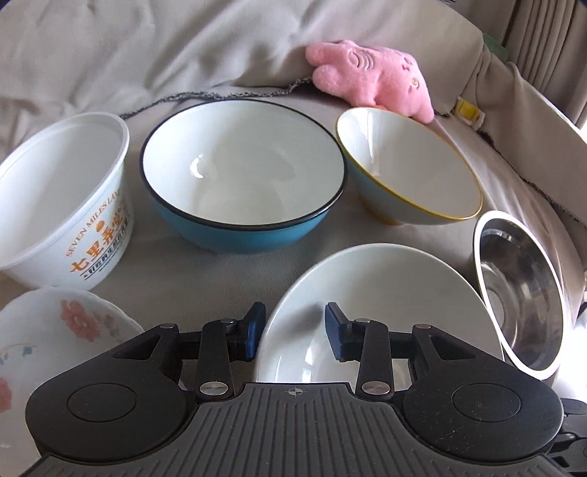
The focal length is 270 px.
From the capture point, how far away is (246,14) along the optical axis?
0.927ft

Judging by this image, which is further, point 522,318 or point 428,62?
point 428,62

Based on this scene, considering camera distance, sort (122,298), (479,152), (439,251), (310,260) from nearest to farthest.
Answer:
1. (122,298)
2. (310,260)
3. (439,251)
4. (479,152)

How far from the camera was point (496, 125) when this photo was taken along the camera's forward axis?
20.09 inches

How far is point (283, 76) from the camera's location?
1.256 ft

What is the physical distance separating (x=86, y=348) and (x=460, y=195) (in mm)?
333

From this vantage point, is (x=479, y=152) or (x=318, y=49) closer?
(x=318, y=49)

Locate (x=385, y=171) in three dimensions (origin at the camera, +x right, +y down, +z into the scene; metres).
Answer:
(0.097, -0.075, 0.273)

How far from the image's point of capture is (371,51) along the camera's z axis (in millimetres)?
356

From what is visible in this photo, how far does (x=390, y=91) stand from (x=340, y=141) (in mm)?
272

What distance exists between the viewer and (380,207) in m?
0.218

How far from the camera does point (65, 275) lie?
119mm

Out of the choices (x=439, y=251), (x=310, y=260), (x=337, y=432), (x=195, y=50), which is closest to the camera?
(x=337, y=432)

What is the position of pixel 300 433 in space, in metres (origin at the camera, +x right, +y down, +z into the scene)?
(0.001, 0.039, 0.047)

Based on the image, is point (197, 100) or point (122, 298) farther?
point (197, 100)

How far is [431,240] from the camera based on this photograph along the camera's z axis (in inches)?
10.11

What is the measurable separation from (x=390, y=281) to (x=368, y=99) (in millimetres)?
337

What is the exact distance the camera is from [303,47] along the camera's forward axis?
361mm

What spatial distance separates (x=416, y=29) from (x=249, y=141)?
499 mm

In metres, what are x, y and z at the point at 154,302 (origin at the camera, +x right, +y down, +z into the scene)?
(-0.096, 0.042, 0.168)

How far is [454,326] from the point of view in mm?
150

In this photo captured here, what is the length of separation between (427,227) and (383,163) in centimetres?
8.1

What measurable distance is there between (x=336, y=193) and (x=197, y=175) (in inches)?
4.39
